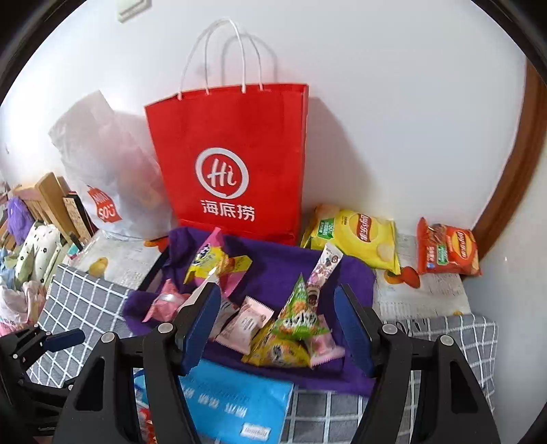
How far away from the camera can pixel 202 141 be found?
9.83 inches

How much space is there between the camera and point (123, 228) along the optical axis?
347 millimetres

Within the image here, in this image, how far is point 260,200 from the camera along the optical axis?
0.299 m

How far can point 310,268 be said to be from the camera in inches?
13.10

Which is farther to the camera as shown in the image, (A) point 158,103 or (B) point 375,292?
(B) point 375,292

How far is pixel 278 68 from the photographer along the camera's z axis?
248 millimetres

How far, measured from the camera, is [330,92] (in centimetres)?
26.3

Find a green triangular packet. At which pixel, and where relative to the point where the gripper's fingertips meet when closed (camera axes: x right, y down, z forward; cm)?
(299, 314), offset (2.3, 5.5, 9.2)

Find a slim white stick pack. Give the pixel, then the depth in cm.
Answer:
(325, 270), 30.5 cm

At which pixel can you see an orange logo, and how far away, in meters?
(105, 205), 0.313 meters

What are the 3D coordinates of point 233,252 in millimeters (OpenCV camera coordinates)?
(-78, 36, 361)

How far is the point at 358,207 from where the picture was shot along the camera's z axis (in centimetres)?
40.1

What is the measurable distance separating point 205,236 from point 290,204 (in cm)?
17.0

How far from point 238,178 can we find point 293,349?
0.743ft

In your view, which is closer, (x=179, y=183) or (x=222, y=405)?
(x=222, y=405)

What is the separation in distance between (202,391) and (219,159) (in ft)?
0.919

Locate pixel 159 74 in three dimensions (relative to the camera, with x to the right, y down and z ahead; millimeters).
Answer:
(-217, -288, 257)

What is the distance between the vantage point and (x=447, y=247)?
0.330 m

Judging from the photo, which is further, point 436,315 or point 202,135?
point 436,315

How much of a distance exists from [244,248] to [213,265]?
0.285 feet
